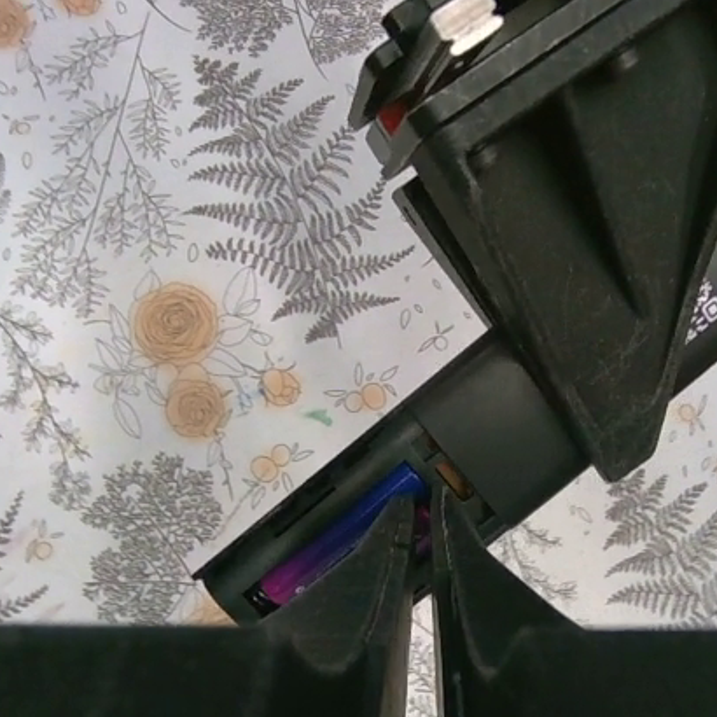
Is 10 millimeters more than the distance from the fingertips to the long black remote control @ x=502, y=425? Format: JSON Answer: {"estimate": false}
